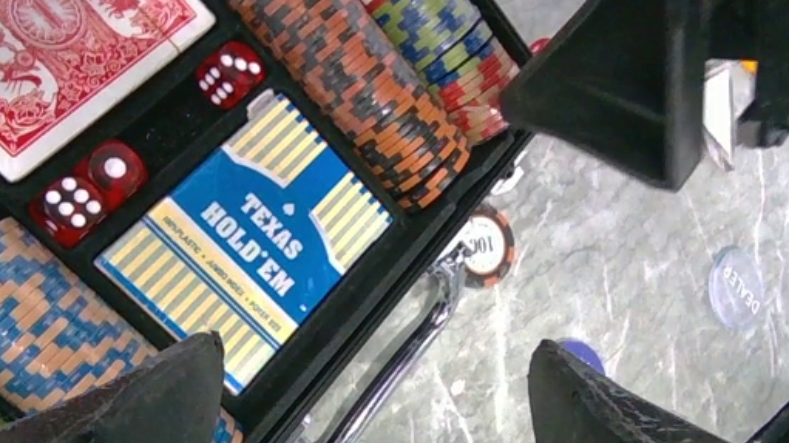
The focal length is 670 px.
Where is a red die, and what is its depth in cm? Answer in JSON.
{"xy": [230, 73], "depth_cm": 23.9}
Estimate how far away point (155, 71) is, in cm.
23.1
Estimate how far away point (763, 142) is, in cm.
19.7
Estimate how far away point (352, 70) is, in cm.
24.2
